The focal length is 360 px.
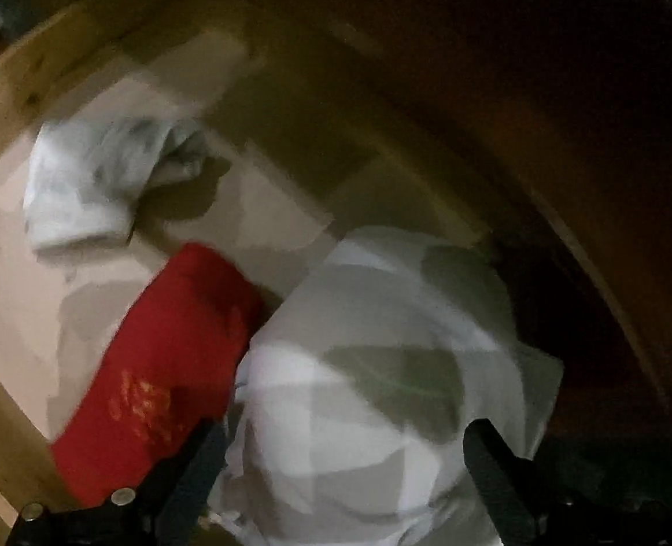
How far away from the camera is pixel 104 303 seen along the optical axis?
15.8 centimetres

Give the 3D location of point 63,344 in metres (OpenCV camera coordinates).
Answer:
(-0.144, 0.031, 0.146)

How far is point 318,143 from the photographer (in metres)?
0.222

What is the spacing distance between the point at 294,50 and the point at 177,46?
9.5 cm

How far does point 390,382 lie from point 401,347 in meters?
0.012

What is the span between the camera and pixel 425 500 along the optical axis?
3.68 inches

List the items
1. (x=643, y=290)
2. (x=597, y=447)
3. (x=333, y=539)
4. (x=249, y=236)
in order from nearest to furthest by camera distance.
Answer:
(x=643, y=290) < (x=333, y=539) < (x=597, y=447) < (x=249, y=236)

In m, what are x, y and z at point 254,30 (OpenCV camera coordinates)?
(-0.059, -0.178, 0.211)

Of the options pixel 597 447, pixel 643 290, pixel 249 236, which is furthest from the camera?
pixel 249 236

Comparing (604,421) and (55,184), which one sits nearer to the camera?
(604,421)

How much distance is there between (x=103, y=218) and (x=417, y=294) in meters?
0.146

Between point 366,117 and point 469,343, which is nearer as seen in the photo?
point 469,343

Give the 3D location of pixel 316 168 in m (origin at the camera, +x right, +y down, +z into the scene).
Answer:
(-0.012, -0.065, 0.216)

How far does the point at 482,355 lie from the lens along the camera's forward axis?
4.51 inches

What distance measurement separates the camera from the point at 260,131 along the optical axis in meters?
0.213

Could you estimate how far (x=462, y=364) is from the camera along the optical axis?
11.3 centimetres

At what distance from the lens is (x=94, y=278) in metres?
0.161

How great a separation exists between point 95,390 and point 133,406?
0.064ft

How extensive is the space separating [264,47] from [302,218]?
0.142 m

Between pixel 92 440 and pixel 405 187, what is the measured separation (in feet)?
0.737

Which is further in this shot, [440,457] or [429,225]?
[429,225]

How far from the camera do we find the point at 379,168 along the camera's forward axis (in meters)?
0.230

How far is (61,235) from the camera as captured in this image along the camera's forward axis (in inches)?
5.50
